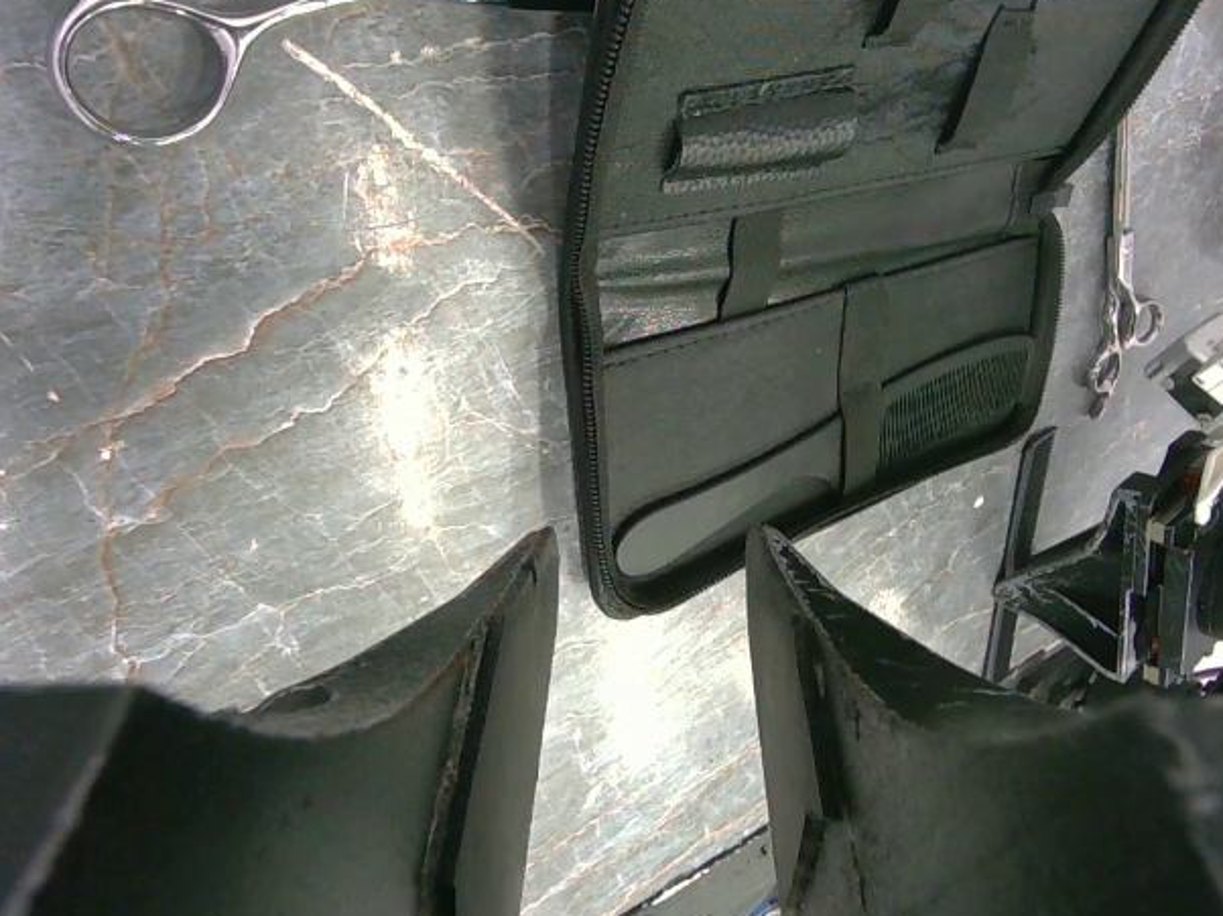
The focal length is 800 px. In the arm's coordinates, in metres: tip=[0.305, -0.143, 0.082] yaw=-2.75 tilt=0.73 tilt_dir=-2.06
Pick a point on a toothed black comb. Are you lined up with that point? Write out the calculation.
Toothed black comb: at (953, 401)
Spot straight below the gripper: (487, 414)
Gap right in the image: about 0.188 m
Gap up in the image: about -0.039 m
Image right, in the arm's axes = (cos(yaw), sin(yaw)) = (cos(-2.75), sin(-2.75)) = (-0.924, -0.382)
Image up, in the arm's axes = (-sin(yaw), cos(yaw)) = (0.382, -0.924)
Move = gap right * image right + gap up * image up = 0.188 * (-0.924, -0.382) + (-0.039) * (0.382, -0.924) = (-0.189, -0.036) m
New position = tip + move = (0.305, -0.143) + (-0.189, -0.036) = (0.116, -0.179) m
Length of the move = sqrt((-0.189)^2 + (-0.036)^2) = 0.192 m
Lined up (within 0.02 m)? 0.192 >= 0.02, so no
